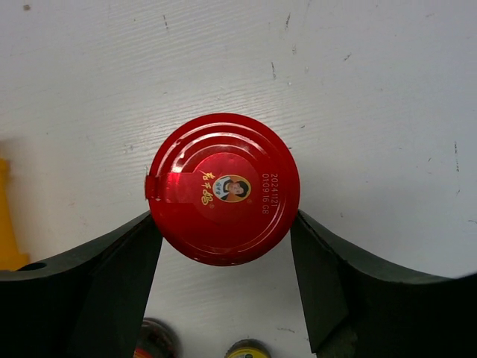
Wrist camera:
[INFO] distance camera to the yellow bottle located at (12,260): 25.0 centimetres
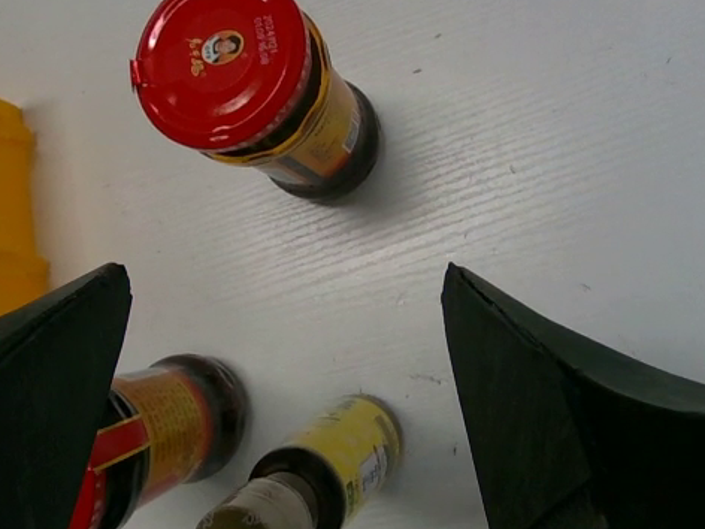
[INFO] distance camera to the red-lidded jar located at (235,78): 19.7 centimetres
